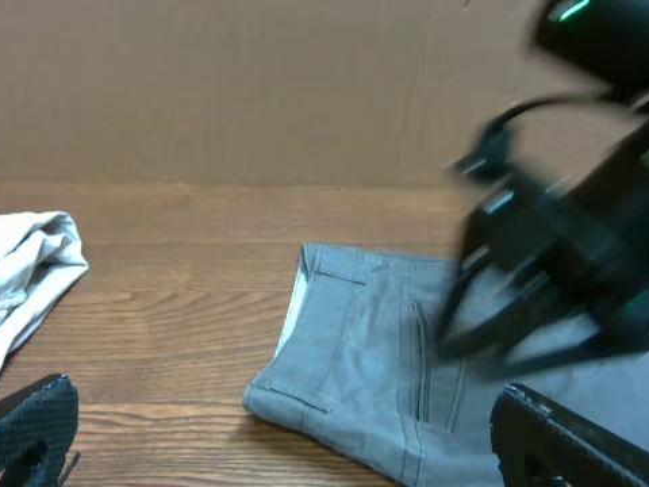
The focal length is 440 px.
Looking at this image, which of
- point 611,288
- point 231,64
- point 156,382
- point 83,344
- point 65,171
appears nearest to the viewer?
point 611,288

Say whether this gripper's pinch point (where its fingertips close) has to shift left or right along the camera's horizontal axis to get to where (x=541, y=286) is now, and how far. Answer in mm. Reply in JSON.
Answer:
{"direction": "right", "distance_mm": 102}

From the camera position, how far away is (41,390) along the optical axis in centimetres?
7.9

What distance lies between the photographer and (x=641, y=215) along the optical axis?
0.189m

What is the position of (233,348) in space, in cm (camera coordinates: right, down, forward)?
(-7.1, 8.0, 33.2)

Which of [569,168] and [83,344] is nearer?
[83,344]

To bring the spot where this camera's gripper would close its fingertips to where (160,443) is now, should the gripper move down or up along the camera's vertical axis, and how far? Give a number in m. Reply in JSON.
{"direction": "down", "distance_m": 0.087}

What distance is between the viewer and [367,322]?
0.366 m

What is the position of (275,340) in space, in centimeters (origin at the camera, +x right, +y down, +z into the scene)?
(-4.0, 7.6, 34.5)

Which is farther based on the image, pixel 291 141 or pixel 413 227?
pixel 291 141

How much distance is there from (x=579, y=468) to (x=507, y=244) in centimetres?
14.3

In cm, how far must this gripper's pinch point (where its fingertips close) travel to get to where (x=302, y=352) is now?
23.2

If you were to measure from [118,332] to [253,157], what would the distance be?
31.6 centimetres

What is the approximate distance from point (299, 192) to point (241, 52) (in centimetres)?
18.8

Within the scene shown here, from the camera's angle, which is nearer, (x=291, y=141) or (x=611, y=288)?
(x=611, y=288)

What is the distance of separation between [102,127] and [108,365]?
1.139 ft

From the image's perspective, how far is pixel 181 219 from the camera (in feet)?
1.637

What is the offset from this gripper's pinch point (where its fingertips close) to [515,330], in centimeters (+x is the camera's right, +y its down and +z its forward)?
(9.2, 0.4, 10.3)

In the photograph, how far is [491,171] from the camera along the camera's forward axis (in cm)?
25.0

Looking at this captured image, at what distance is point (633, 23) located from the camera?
0.186 meters

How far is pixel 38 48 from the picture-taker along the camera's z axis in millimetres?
470

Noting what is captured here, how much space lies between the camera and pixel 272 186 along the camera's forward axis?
1.972 ft

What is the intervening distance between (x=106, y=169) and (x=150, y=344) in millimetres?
331

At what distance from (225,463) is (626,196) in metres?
0.243

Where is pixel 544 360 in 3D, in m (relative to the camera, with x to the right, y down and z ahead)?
(0.116, 0.062, 0.243)

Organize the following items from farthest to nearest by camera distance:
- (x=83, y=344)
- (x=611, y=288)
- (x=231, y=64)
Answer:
(x=231, y=64) > (x=83, y=344) > (x=611, y=288)

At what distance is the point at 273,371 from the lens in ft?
0.959
